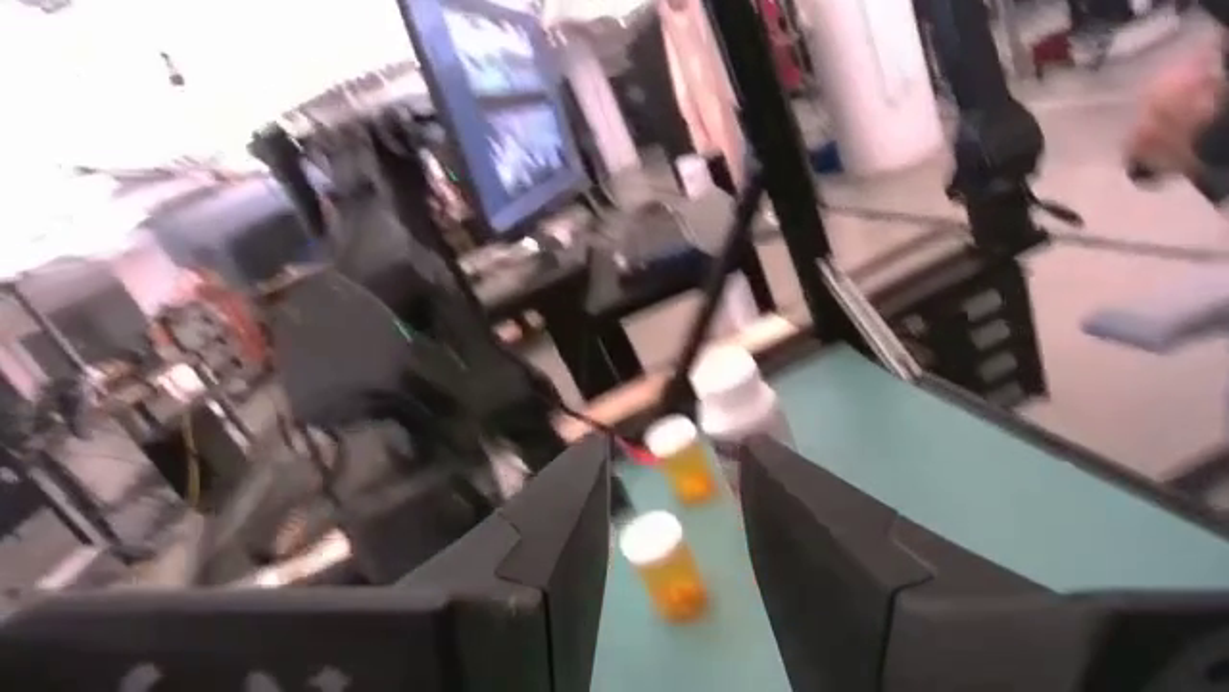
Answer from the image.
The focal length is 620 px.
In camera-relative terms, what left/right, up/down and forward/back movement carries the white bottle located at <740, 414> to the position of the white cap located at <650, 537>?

left: 6.9cm / down: 8.7cm / back: 1.9cm

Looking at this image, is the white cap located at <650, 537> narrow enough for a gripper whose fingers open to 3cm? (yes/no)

no

